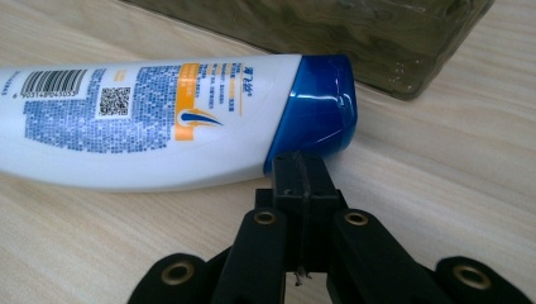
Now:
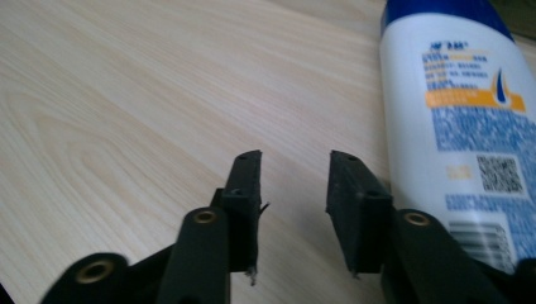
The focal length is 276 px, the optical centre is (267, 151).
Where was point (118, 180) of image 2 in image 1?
out of view
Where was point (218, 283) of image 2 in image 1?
on the gripper
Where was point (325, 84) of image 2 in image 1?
hidden
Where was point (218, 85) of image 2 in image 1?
hidden
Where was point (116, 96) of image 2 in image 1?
out of view
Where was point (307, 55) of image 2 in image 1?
hidden
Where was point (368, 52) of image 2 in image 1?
hidden
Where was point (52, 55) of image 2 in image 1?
out of view
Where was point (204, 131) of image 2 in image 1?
[31, 217]
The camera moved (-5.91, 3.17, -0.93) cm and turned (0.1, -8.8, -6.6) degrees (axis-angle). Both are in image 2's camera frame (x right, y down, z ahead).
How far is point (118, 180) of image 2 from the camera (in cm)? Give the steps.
Same point in image 1: out of view, so can't triangulate
Estimated depth ≈ 15.3 cm
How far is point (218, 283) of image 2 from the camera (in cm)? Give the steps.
Same point in image 1: it moves with the camera, so can't triangulate
Estimated depth ≈ 5.0 cm
